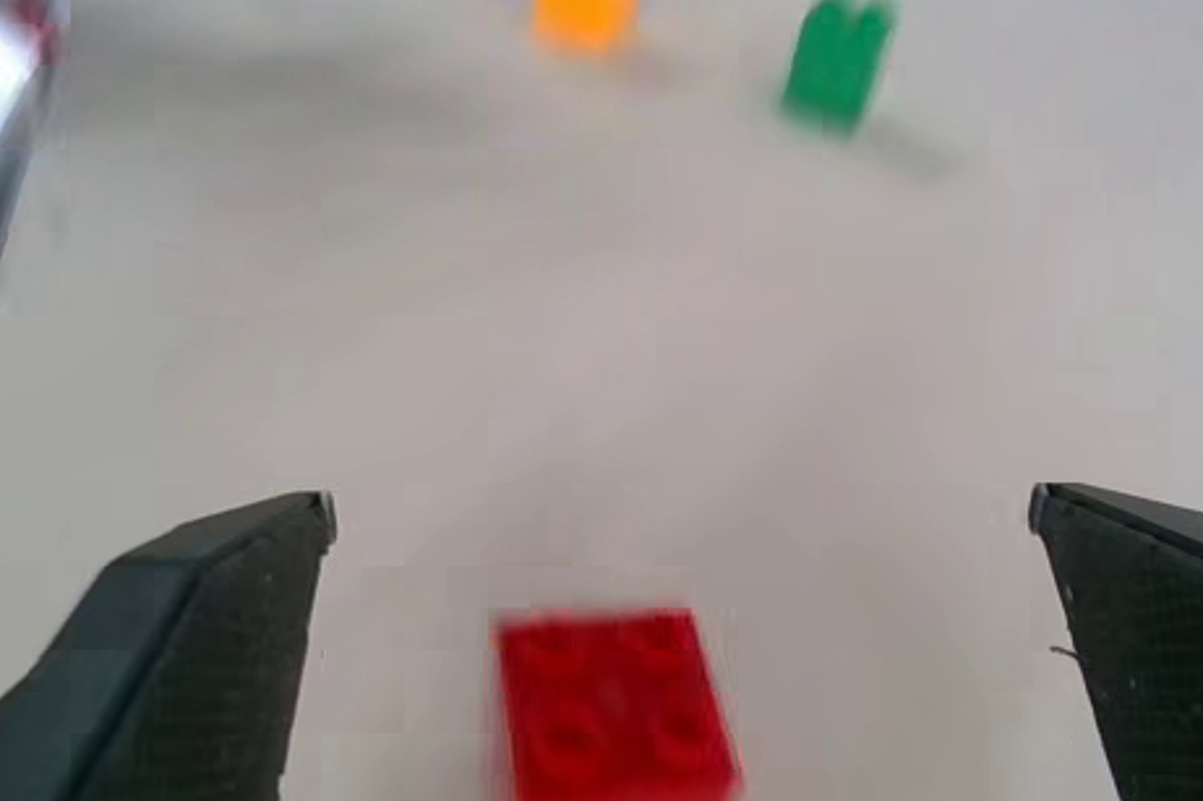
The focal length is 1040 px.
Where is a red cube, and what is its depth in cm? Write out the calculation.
Position in the image: (609, 750)
Edge pixels: (506, 769), (733, 759)
Apparent size = sqrt((733 - 506)**2 + (769 - 759)**2) = 227 px
Actual size ~ 3.1 cm
Distance from the camera = focal length * actual size / apparent size = 1040 * 3.1 / 227 = 14.2 cm
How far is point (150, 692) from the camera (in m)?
0.06
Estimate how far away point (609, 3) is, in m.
0.40
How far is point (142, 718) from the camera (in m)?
0.06
